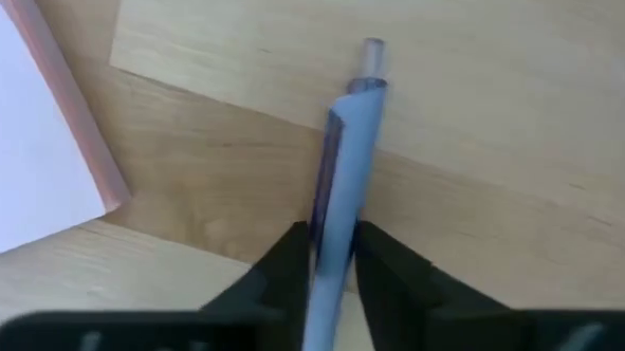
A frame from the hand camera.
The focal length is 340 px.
Point 224,170 is at a depth of 97 millimeters.
The depth of point 202,220 is 100 millimeters.
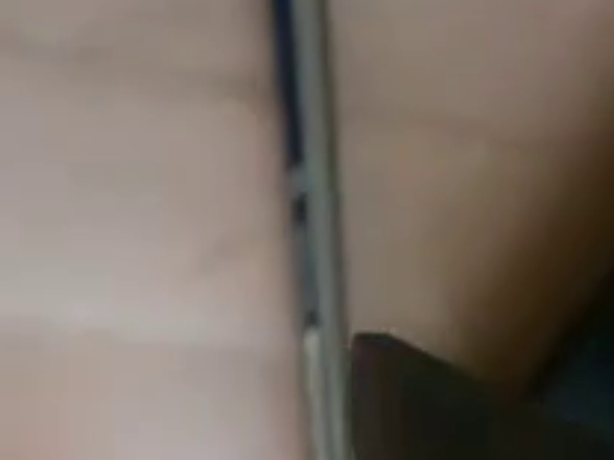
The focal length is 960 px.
Point 473,222 is at a depth of 160 millimeters.
The depth of point 600,311 is 161 millimeters.
